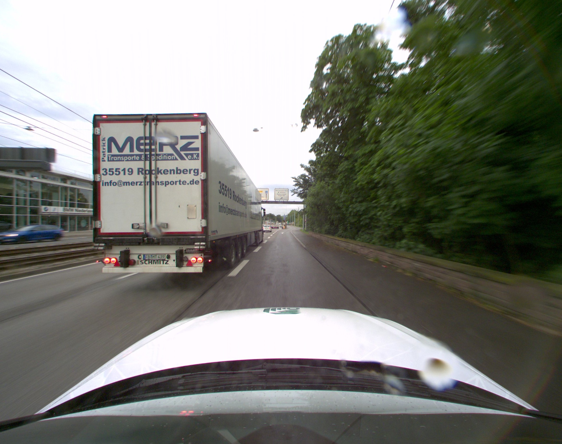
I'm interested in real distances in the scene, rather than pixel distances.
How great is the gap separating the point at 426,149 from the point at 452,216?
1.87 m

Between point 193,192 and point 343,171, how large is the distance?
973 centimetres

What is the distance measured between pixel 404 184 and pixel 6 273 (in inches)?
471

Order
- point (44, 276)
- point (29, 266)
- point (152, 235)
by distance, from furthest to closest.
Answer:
1. point (29, 266)
2. point (44, 276)
3. point (152, 235)

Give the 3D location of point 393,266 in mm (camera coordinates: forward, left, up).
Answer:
(7154, -3582, -1395)

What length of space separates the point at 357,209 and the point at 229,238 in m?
6.76

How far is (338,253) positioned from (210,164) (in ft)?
24.4

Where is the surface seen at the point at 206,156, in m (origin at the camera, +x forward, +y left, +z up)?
(4.90, 1.66, 1.43)

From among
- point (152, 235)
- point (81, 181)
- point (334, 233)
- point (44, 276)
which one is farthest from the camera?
point (81, 181)

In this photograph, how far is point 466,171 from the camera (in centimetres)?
473

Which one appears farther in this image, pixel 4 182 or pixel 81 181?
pixel 4 182

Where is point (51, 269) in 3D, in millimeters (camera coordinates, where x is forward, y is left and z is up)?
(7545, 7923, -1606)

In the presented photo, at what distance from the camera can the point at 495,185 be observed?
4.29 meters

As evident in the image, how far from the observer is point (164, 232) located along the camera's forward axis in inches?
170

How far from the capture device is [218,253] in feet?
22.1

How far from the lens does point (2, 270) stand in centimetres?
668

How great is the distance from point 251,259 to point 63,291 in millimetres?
5937

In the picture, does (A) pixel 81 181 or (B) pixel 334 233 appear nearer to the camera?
(B) pixel 334 233

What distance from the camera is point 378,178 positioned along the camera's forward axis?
27.8 ft

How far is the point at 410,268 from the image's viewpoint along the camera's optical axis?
620cm

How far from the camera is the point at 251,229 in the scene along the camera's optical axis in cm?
1207

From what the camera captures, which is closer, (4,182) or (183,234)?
(183,234)

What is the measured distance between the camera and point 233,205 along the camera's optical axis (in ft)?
25.6
